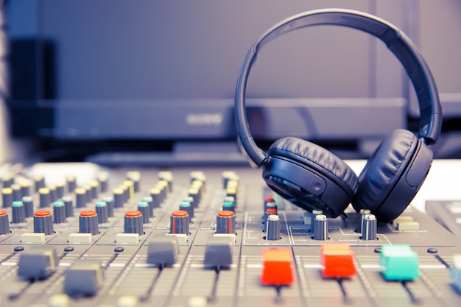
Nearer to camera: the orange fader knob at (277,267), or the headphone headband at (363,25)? The nearer to the camera, of the orange fader knob at (277,267) and the headphone headband at (363,25), is the orange fader knob.
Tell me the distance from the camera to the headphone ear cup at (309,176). The headphone ear cup at (309,176) lies at roughly 19.6 inches from the camera.
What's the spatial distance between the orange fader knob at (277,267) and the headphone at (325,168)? A string stretched from the orange fader knob at (277,267) to the headphone at (325,168) would measure 4.5 inches.
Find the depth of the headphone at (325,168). Seen from the camera, the headphone at (325,168) lies at a depth of 19.7 inches.
